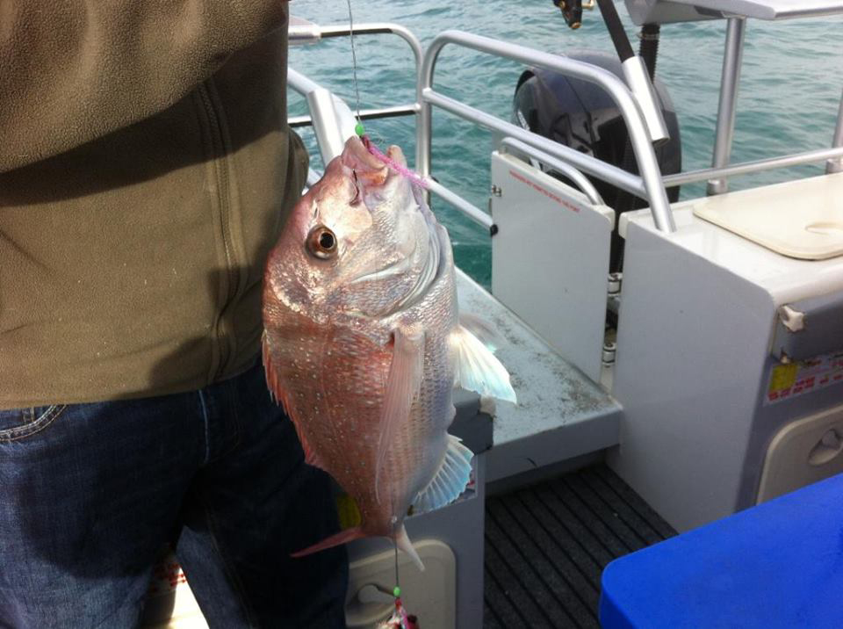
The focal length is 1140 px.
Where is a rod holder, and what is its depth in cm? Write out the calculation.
Location: (645, 98)
Endpoints: (630, 57), (663, 143)
Span in the image = √((663 - 630)² + (143 - 57)²) = 92 px
Actual span ≈ 24.5 cm
Depth = focal length × actual span / span in the image = 1140 × 24.5 / 92 = 303.6 cm
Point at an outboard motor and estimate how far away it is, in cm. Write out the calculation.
Location: (593, 128)
Endpoints: (529, 68), (672, 202)
Span in the image = √((672 - 529)² + (202 - 68)²) = 196 px
Actual span ≈ 65.3 cm
Depth = focal length × actual span / span in the image = 1140 × 65.3 / 196 = 379.8 cm
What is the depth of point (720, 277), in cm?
282.9
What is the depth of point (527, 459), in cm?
330.5
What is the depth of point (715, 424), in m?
2.977
